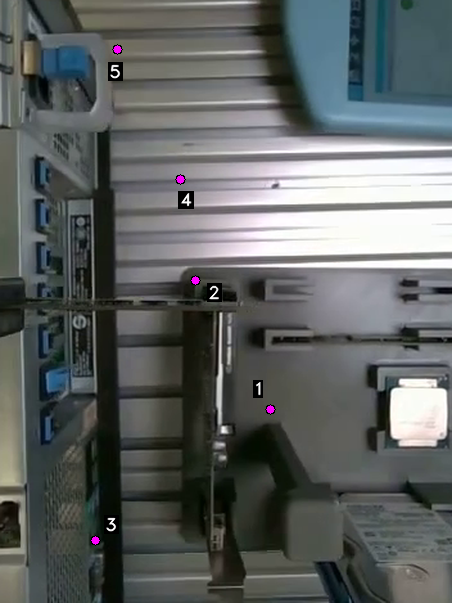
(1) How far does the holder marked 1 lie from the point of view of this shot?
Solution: 0.390 m
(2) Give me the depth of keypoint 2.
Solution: 0.388 m
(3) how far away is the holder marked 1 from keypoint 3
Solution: 0.155 m
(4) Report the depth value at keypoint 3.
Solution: 0.363 m
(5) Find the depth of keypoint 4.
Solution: 0.386 m
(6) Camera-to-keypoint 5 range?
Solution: 0.376 m
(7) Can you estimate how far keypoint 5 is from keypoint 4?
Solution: 0.113 m
